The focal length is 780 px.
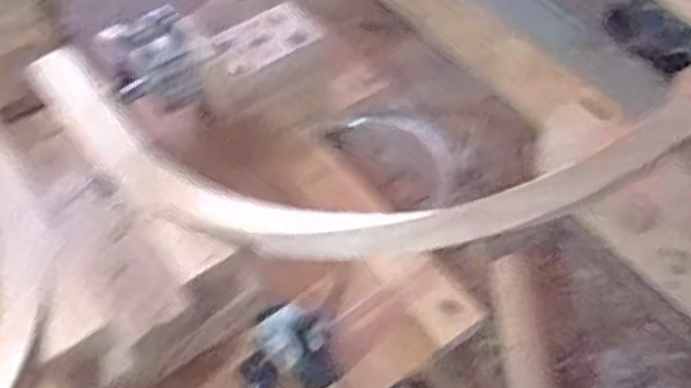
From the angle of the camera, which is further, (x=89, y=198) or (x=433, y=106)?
(x=433, y=106)

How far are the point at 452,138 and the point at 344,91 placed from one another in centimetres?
12.7

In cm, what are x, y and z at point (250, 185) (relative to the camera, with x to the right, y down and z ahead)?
(-9.3, -0.8, 77.9)

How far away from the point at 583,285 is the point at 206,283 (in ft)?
1.11

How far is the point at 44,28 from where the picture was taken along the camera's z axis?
2.783ft

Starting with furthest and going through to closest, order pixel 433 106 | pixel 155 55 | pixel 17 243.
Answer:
pixel 433 106, pixel 155 55, pixel 17 243

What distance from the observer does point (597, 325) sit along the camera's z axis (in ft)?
2.23

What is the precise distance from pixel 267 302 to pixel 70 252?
0.17 metres

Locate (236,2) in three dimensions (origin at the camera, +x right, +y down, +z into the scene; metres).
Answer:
(-0.135, -0.238, 0.990)

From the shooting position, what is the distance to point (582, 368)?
655mm

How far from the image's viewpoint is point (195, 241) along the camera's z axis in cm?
64.6

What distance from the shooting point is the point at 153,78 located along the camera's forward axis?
0.77 meters

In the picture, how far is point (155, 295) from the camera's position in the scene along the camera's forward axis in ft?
2.04

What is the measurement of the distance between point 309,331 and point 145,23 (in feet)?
1.10

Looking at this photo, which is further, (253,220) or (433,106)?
(433,106)

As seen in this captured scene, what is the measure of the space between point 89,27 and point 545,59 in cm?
58.0

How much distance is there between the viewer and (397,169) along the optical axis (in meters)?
0.78

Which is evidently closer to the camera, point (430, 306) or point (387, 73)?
point (430, 306)

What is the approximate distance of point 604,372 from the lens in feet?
2.14

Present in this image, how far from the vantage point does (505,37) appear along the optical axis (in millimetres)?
780

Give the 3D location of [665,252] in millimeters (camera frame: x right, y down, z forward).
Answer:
(270, 49, 638)

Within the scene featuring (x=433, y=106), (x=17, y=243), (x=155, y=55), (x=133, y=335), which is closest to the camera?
(x=133, y=335)

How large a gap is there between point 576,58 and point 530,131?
98mm
